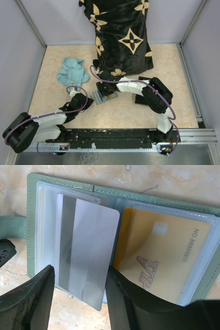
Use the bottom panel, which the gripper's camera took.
The tan-orange card at pixel (159, 254) is located 6.2 cm from the end effector's fingertips.
Measured along the approach axis, the fingertips are short of the pale silvery plastic card at pixel (87, 242) by 1.0 cm.
The left-right offset of the pale silvery plastic card at pixel (87, 242) with respect to the end effector is 0.6 cm right.
